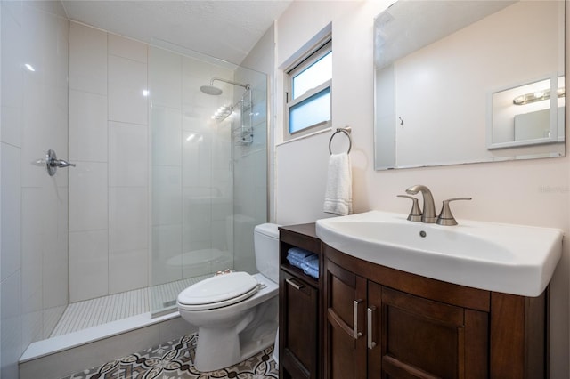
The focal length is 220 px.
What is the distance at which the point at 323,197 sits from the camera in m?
1.37

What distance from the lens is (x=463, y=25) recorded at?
819mm

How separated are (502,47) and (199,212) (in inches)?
84.1

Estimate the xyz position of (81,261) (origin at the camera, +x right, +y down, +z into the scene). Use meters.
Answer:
(-1.70, 0.60, 1.86)

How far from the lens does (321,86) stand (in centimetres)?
144

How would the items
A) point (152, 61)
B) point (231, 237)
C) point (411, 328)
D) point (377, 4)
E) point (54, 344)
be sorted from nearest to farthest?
1. point (411, 328)
2. point (377, 4)
3. point (54, 344)
4. point (152, 61)
5. point (231, 237)

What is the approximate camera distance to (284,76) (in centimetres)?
179

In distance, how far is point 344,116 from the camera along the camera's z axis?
48.3 inches

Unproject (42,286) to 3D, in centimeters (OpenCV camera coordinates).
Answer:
(-150, 60, 137)

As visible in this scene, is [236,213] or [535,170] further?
[236,213]

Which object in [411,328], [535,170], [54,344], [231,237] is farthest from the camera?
[231,237]

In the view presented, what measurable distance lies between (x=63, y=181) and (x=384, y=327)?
7.61 feet

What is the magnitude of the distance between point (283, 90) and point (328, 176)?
98 cm

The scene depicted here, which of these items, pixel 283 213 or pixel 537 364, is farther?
pixel 283 213

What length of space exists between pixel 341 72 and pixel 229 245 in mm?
1749

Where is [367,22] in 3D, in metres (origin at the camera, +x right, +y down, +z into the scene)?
(0.41, -0.83, 1.10)

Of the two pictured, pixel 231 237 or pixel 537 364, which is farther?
pixel 231 237

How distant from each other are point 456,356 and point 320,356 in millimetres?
556

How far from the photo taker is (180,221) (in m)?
1.98

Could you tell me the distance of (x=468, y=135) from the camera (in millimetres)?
797

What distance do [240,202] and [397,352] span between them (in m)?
1.75

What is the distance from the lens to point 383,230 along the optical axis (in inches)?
33.3

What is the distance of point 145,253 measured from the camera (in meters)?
2.09
